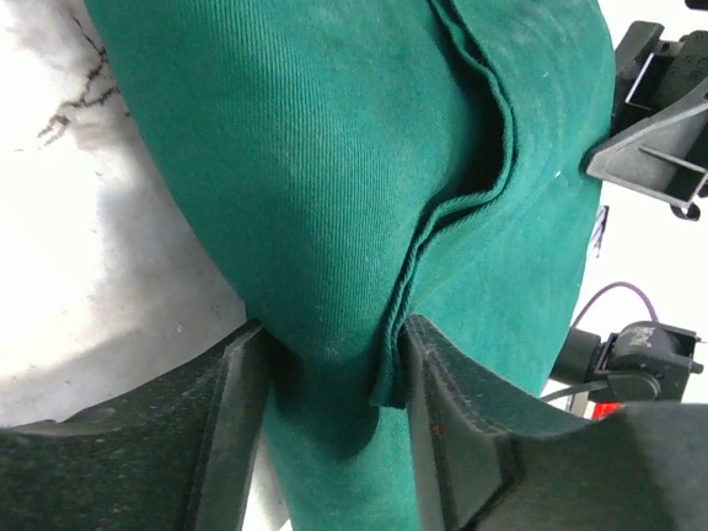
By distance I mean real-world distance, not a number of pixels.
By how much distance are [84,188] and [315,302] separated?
0.186ft

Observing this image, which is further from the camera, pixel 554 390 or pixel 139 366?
pixel 554 390

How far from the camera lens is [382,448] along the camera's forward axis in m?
0.138

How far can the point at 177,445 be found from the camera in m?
0.071

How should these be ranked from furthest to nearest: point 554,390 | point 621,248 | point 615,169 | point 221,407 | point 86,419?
1. point 621,248
2. point 554,390
3. point 615,169
4. point 221,407
5. point 86,419

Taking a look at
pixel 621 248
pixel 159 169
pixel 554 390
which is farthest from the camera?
pixel 621 248

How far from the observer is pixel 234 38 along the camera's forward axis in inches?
3.60

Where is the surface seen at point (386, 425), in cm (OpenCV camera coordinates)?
(0.9, 4.5, 13.6)

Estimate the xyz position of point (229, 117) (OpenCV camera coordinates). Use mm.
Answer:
(-25, -30, 97)

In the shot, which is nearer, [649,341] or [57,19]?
[57,19]

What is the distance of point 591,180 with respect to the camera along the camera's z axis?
0.916 ft

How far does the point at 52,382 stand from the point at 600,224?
0.765m

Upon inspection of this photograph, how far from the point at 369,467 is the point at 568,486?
4.08 inches

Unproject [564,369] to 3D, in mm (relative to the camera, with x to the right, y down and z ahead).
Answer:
(219, 108, 496)

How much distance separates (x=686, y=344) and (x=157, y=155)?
1.686 ft

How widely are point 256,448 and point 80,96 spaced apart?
9.2 centimetres

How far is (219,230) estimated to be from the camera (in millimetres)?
112

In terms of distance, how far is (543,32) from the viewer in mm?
179

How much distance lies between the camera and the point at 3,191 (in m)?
0.093

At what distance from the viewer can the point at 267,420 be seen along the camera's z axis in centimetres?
14.7

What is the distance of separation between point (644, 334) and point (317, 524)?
0.436 m

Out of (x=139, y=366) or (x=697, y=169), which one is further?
(x=697, y=169)

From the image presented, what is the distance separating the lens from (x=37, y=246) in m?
0.101
